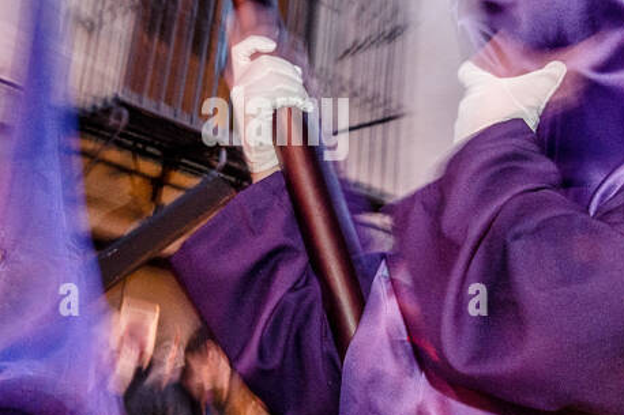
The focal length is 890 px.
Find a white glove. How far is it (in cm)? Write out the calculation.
Position in the image: (263, 98)
Edges: (259, 178), (263, 37)
Apparent size = √((263 − 259)² + (178 − 37)²) = 141 px
Actual size ≈ 18.4 cm
Distance = focal length × actual size ÷ apparent size = 890 × 18.4 ÷ 141 = 116.1 cm
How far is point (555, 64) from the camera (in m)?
1.131
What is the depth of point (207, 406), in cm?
138.5
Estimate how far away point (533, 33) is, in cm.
111.0
